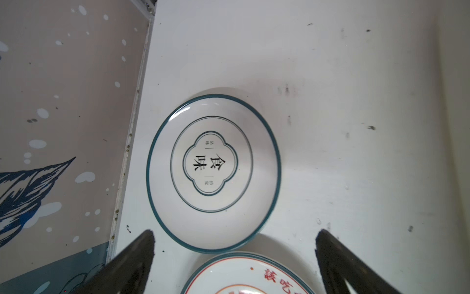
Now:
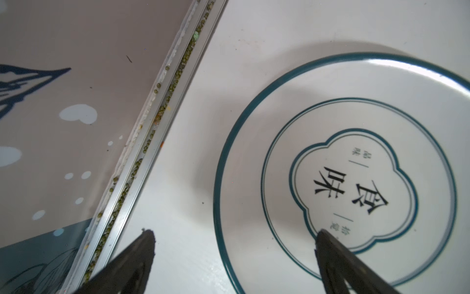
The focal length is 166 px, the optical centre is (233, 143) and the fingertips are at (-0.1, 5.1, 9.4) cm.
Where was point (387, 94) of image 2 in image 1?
[213, 111]
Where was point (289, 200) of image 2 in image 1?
[185, 179]
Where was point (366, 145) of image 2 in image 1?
[210, 138]
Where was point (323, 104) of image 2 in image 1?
[189, 125]
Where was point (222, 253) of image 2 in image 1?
[159, 220]
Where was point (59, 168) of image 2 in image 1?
[81, 209]
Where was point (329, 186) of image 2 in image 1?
[200, 164]
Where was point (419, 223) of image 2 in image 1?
[239, 165]
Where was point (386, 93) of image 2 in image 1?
[212, 111]
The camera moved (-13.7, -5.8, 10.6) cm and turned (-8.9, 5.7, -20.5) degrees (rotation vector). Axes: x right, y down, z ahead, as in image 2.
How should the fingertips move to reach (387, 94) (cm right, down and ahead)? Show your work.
Match in image 1: (213, 111)
Lens distortion: small
Without the rotation = (213, 111) rotated by (8.9, -5.7, 20.5) degrees = (213, 75)
Disparity in x = 213 - 387 = -174 px
Pixels from centre = 213 - 233 = -20 px
Depth = (focal length * move right - pixels from centre * move ahead) / disparity = (166 * (-13.7) - (-20) * 10.6) / (-174) = (-2274.2 - (-212)) / (-174) = -2062.2 / (-174) = 11.9 cm
Right of the camera ≈ 11.1 cm
Down from the camera ≈ -3.3 cm
Offset = (right, down, depth) - fingertips = (11.1, -3.3, 11.9) - (-0.1, 5.1, 9.4) = (11.2, -8.4, 2.5) cm
Between the fingers? no
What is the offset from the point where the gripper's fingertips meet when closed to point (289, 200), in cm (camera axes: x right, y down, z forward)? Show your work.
Match in image 1: (185, 179)
Lens distortion: small
Without the rotation = (185, 179) rotated by (8.9, -5.7, 20.5) degrees = (162, 132)
Disparity in x = 162 - 289 = -127 px
Pixels from centre = 162 - 233 = -71 px
Depth = (focal length * move right - pixels from centre * move ahead) / disparity = (166 * (-13.7) - (-71) * 10.6) / (-127) = (-2274.2 - (-752.6)) / (-127) = -1521.6 / (-127) = 12.0 cm
Right of the camera ≈ 4.0 cm
Down from the camera ≈ 3.9 cm
Offset = (right, down, depth) - fingertips = (4.0, 3.9, 12.0) - (-0.1, 5.1, 9.4) = (4.1, -1.2, 2.6) cm
Between the fingers? no
